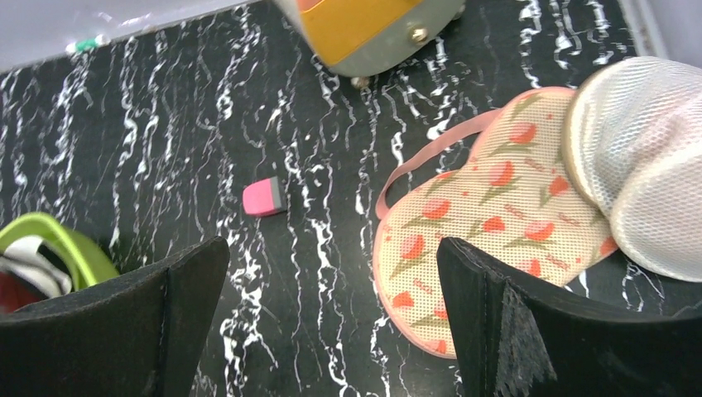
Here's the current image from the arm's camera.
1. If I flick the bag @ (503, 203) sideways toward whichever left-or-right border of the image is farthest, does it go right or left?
left
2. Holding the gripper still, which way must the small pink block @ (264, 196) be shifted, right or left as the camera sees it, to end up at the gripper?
right
